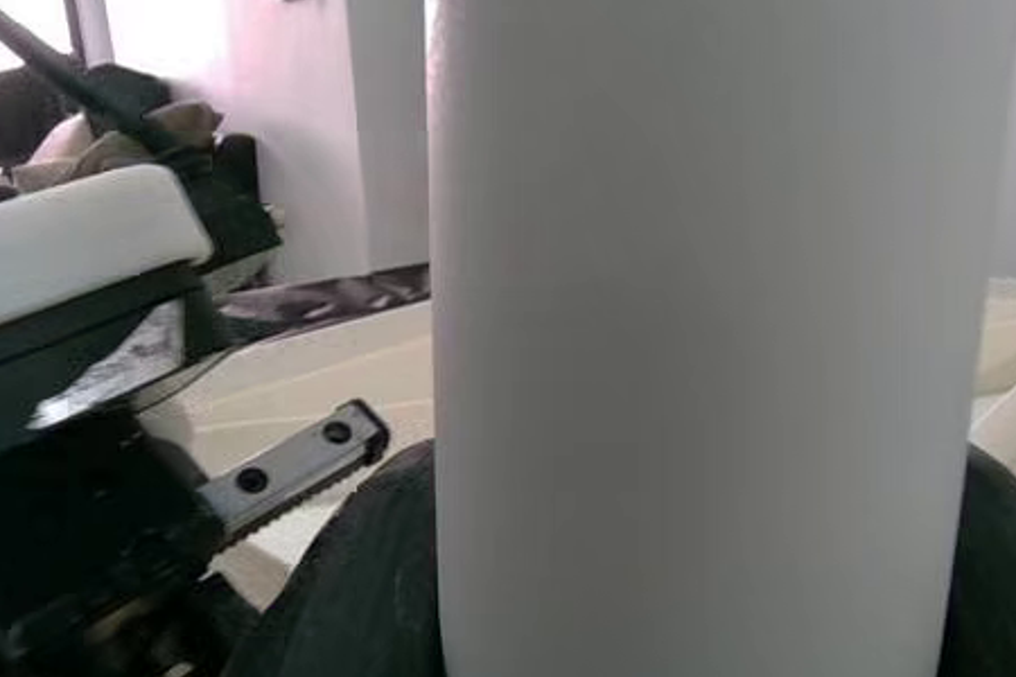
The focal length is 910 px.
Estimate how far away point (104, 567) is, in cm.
12.2
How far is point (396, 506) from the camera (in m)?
0.068
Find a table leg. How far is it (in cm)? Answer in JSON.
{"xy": [732, 387], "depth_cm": 5.6}
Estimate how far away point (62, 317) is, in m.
0.111
